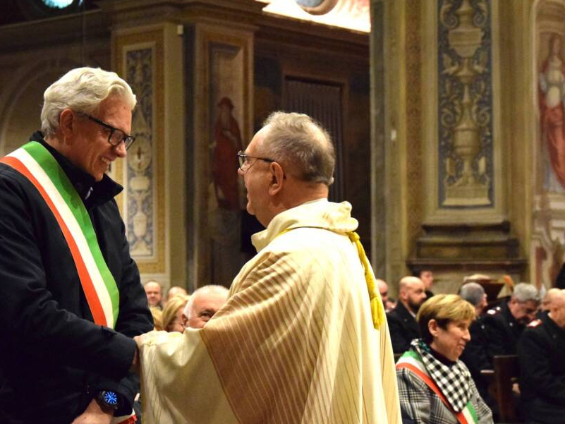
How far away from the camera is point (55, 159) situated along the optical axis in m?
3.14

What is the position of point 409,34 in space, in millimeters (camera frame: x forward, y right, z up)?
(12934, 1371, 1912)

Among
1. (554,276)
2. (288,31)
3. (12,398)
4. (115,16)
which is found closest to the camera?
(12,398)

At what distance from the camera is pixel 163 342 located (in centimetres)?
301

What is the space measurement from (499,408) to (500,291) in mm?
3723

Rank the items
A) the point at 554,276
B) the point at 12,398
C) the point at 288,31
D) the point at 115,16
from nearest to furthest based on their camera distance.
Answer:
the point at 12,398 → the point at 554,276 → the point at 115,16 → the point at 288,31

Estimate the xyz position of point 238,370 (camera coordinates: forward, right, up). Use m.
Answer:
(2.91, -0.11, -0.39)

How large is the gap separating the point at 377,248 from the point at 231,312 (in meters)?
10.3

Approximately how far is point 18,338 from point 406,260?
1003 cm

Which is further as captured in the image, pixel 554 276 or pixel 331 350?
pixel 554 276

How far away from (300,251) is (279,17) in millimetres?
16710

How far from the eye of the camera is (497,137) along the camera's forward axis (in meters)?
12.4

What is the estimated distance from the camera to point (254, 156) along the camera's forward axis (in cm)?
314

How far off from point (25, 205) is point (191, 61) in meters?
12.9

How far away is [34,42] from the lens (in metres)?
18.5

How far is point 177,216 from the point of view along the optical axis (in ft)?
51.9

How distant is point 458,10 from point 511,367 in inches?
203

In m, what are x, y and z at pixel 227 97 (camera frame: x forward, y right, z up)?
(16.28, -0.75, 1.56)

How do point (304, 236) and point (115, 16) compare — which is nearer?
point (304, 236)

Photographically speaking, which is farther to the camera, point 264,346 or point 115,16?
point 115,16

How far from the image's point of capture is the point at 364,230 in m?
21.2

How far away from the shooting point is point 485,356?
1004 cm

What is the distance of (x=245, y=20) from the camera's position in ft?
54.0
